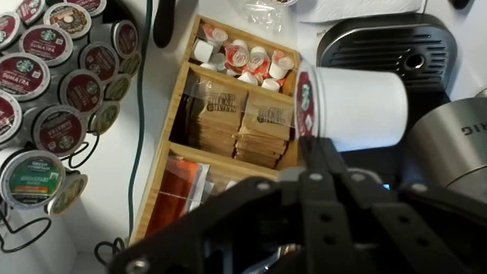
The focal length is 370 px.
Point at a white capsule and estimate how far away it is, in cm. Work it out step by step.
Position in the image: (360, 108)
Edge pixels: (293, 103), (407, 117)
Size in pixels = √((407 − 293)² + (117 − 103)²) = 115 px
Physical size ≈ 5.5 cm
Distance = focal length × physical size ÷ size in pixels = 370 × 5.5 ÷ 115 = 17.7 cm
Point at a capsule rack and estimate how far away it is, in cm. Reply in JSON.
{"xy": [23, 72], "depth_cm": 35.5}
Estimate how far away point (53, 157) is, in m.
0.320
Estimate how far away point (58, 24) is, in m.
0.435
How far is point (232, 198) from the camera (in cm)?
11.4
